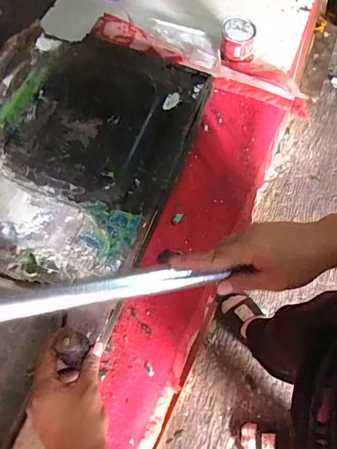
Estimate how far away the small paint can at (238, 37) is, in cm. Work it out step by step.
Opposite edges: (238, 16), (238, 63)
Real span: about 10.1 cm
Span in pixels = 63 - 16 = 47 px
Focal length: about 420 px
Distance from the camera = focal length * real span / span in pixels = 420 * 10.1 / 47 = 90.3 cm
